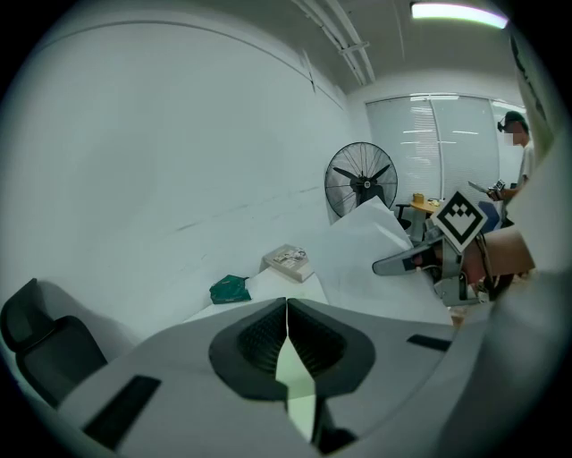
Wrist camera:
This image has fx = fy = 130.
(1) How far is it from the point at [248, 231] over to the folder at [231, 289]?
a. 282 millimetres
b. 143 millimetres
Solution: a. 282 millimetres
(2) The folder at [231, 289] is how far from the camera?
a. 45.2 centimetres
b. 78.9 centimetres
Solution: a. 45.2 centimetres
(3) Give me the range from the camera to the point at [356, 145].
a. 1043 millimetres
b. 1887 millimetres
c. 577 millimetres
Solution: a. 1043 millimetres
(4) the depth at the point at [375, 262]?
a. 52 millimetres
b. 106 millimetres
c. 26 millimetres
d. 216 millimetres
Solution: d. 216 millimetres
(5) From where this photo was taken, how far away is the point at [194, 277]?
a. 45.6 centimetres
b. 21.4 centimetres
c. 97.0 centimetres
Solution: a. 45.6 centimetres
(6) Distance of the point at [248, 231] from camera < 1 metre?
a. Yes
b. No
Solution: a. Yes
